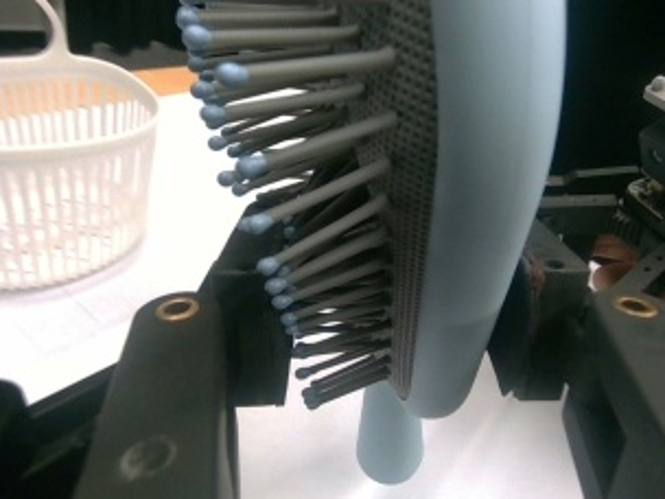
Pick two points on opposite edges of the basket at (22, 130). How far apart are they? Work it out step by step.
Actual span ≈ 13.2 cm
Opposite edges: (25, 57), (25, 287)
Span in the image = 287 − 57 = 230 px
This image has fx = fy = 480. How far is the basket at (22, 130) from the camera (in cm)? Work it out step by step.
Depth = focal length × actual span ÷ span in the image = 480 × 13.2 ÷ 230 = 27.5 cm
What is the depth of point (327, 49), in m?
0.076
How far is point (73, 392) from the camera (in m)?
0.071
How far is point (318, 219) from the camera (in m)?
0.086
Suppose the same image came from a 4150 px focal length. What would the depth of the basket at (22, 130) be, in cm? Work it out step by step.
Depth = focal length × actual span ÷ span in the image = 4150 × 13.2 ÷ 230 = 238.2 cm
